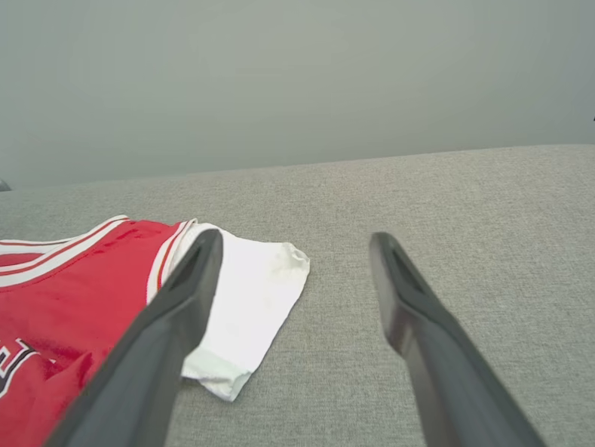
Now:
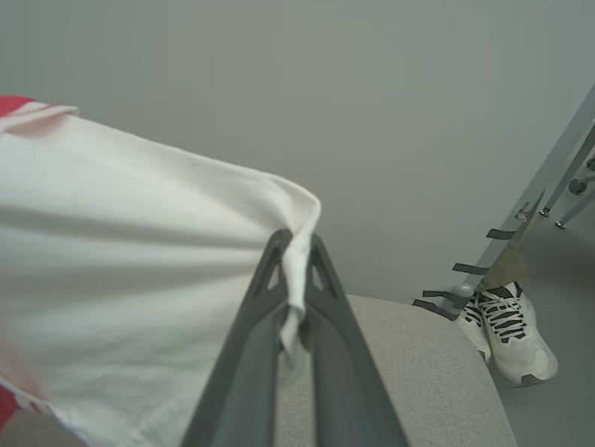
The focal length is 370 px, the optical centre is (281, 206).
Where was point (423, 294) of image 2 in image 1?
hidden
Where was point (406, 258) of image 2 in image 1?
[535, 120]
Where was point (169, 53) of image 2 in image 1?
out of view
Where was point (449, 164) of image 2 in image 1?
out of view
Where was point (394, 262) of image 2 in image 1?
[520, 129]
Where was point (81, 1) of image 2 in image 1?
out of view
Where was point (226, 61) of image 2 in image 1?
out of view
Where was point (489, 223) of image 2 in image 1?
out of view
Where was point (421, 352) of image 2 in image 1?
out of view
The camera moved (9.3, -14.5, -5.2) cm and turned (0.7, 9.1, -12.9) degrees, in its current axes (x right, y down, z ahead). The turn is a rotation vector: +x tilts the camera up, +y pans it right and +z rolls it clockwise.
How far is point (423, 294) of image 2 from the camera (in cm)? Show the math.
In image 1: hidden, so can't triangulate
Depth by eye ≈ 75.0 cm
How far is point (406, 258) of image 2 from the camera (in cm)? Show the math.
In image 1: (535, 120)
Lens distortion: small
Corrected for the turn = (535, 120) rotated by (-0.7, -9.1, 12.9) degrees = (467, 179)
Parallax in y = 179 − 258 = -79 px
Pixels from centre = 179 − 206 = -27 px
Depth = (focal length × move down − pixels from centre × move ahead) ÷ parallax = (370 × (-14.5) − (-27) × (-5.2)) ÷ (-79) = (-5365 − 140.4) ÷ (-79) = -5505.4 ÷ (-79) = 69.7 cm
